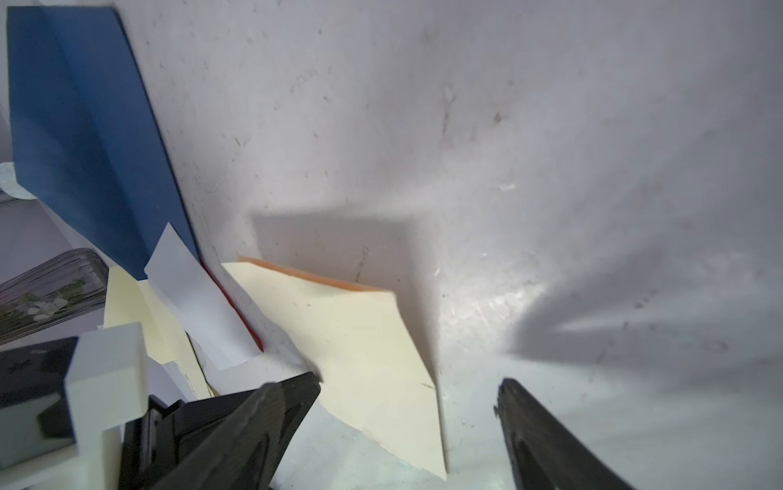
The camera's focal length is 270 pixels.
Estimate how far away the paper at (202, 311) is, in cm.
24.7
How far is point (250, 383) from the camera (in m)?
0.301
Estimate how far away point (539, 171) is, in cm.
7.4
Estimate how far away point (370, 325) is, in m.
0.137
